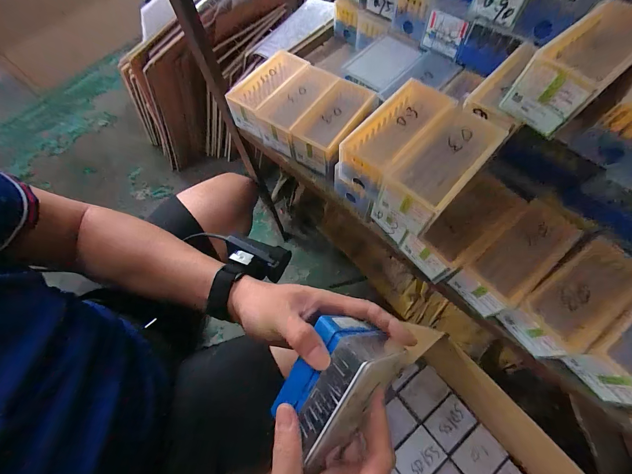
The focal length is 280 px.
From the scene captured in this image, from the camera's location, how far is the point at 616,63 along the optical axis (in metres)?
0.22

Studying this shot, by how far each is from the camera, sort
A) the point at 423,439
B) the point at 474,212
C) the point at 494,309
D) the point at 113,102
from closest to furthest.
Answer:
the point at 494,309 < the point at 474,212 < the point at 423,439 < the point at 113,102

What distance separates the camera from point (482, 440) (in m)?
0.63

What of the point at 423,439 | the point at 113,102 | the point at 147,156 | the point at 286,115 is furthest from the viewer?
the point at 113,102

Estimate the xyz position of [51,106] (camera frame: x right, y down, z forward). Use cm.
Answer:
(-124.0, -61.3, 130.6)

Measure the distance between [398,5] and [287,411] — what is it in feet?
1.72

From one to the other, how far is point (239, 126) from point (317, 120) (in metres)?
0.14

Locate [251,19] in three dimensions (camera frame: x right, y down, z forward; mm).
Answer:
(-159, -534, 683)

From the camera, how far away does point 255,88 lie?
417 mm

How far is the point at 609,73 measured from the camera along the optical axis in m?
0.22

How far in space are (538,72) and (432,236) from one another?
0.17m

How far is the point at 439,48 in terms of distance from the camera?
391 millimetres

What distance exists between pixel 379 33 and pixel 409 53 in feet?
0.21

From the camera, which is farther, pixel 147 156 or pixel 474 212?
pixel 147 156

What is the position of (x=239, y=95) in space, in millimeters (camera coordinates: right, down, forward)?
(-110, -203, 399)

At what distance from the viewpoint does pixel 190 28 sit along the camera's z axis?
32.7cm

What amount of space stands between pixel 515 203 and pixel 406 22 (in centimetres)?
30.6

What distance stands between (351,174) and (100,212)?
30.2 cm

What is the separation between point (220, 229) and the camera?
1.992 feet

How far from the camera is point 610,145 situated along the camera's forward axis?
0.24 meters

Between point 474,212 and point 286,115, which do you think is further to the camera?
point 286,115

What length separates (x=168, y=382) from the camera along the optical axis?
0.43 m

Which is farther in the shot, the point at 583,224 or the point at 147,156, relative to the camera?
the point at 147,156
